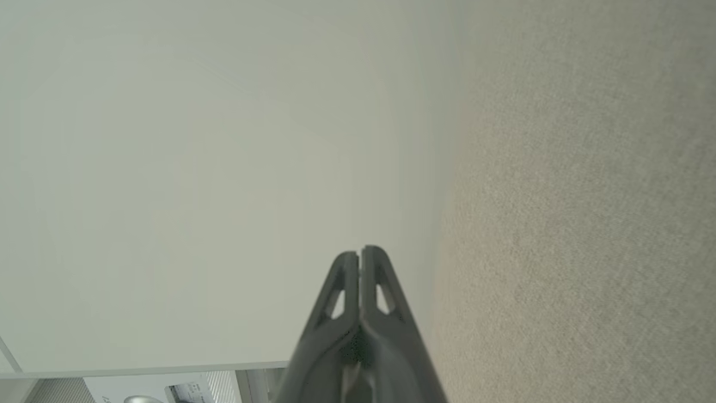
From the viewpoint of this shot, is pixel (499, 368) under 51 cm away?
yes

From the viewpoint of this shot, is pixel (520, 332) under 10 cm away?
no

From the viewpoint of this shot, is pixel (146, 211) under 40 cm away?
no

